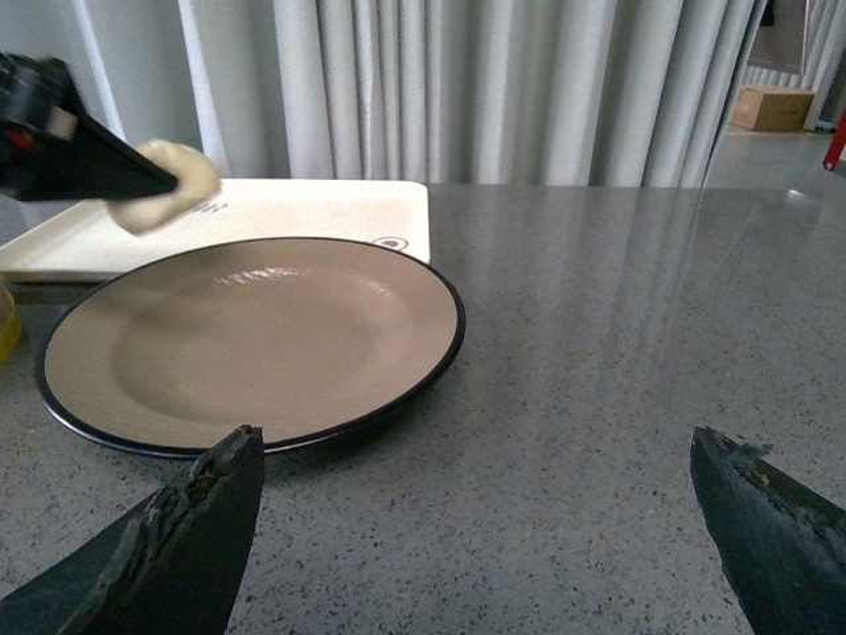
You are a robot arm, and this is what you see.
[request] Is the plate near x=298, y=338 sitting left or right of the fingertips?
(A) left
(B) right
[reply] A
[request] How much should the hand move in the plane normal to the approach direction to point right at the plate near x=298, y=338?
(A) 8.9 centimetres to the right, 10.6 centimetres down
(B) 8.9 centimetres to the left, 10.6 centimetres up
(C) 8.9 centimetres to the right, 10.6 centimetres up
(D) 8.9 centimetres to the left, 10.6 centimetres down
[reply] D
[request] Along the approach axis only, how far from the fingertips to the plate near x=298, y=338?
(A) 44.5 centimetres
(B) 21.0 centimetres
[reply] B
